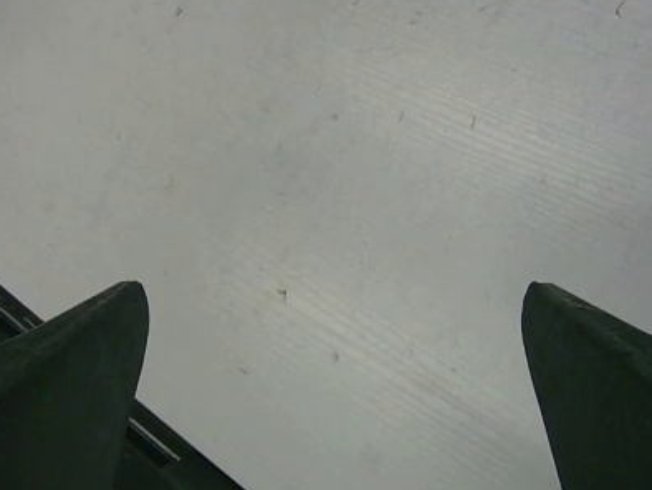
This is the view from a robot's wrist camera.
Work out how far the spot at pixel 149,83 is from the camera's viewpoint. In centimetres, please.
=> approximately 41.2 centimetres
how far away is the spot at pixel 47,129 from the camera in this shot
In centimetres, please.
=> approximately 44.6 centimetres
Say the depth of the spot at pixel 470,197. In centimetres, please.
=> approximately 32.4 centimetres
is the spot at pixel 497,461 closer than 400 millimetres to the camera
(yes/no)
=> yes
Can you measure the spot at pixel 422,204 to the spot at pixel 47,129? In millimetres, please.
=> approximately 271 millimetres
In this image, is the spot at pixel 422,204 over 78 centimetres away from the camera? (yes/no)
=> no
